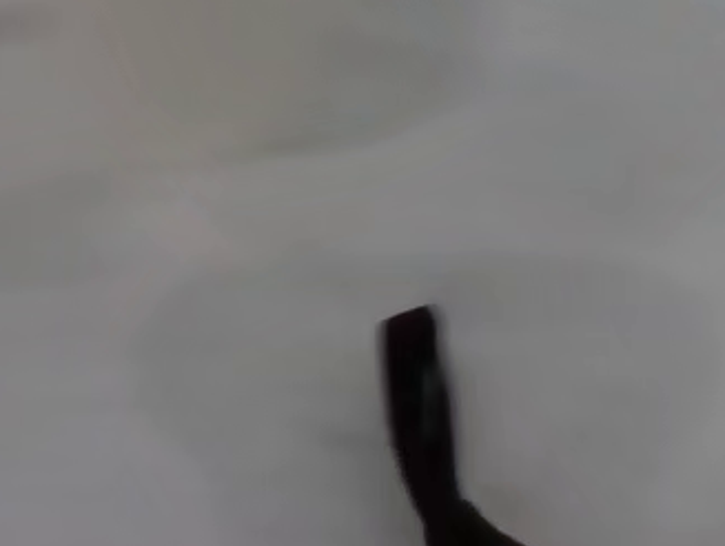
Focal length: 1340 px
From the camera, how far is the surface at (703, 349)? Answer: 24.9 cm.
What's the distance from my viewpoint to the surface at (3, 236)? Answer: 26.0 cm.
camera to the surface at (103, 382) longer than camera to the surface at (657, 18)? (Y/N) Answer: N.
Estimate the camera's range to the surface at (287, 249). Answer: 26.0 cm.
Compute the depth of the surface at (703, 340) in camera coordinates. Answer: 25.0 cm.
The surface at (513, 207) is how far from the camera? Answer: 26.8 cm.
